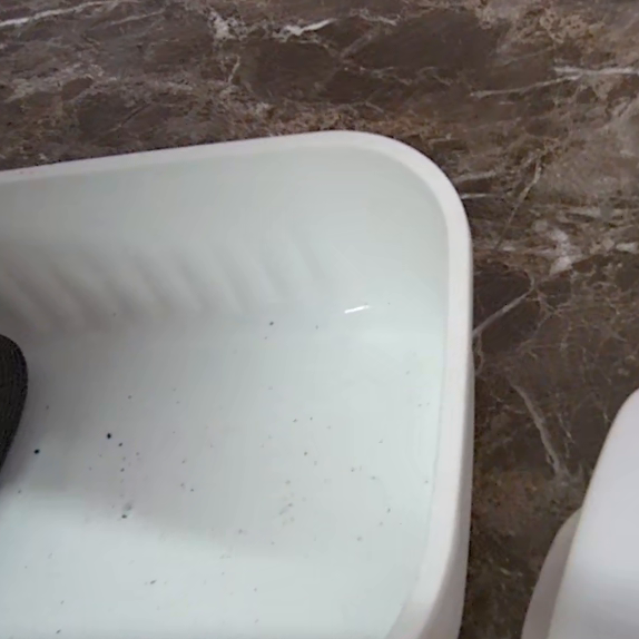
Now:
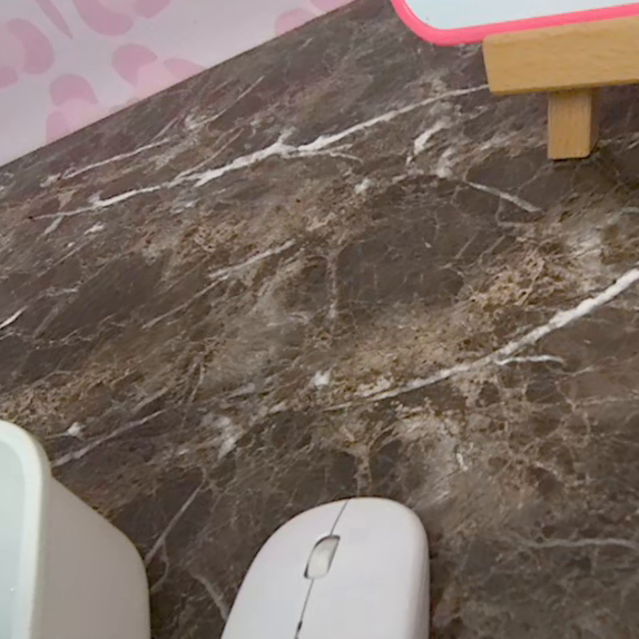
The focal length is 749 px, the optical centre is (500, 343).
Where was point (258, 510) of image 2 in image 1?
[593, 347]
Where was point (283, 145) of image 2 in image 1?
out of view
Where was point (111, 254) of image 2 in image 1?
[438, 0]
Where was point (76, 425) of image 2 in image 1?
hidden
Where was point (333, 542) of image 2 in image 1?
out of view
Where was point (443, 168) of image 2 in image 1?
out of view
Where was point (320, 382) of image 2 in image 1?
out of view
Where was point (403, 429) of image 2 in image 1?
out of view
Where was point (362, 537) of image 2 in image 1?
out of view
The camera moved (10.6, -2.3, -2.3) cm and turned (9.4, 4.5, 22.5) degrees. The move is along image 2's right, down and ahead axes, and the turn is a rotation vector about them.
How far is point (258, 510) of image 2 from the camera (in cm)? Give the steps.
Match in image 1: (593, 347)
Lens distortion: small, but non-square pixels can throw off triangulation
Depth by eye ≈ 27.1 cm
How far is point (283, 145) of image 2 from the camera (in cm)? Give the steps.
Match in image 1: out of view, so can't triangulate
Depth by eye ≈ 41.2 cm
